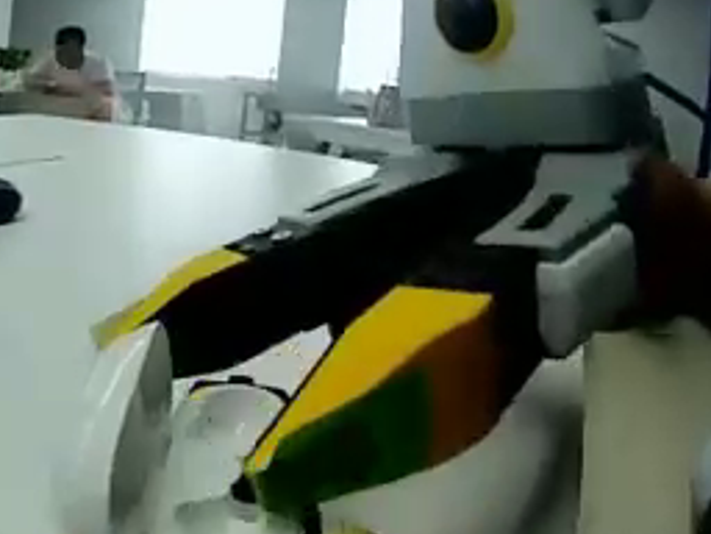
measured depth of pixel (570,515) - 161 millimeters
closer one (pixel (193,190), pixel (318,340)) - Pixel (318,340)
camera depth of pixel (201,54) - 5100 millimeters
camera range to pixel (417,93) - 185 millimeters
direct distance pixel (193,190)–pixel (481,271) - 455 millimeters
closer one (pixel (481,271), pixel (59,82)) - Pixel (481,271)
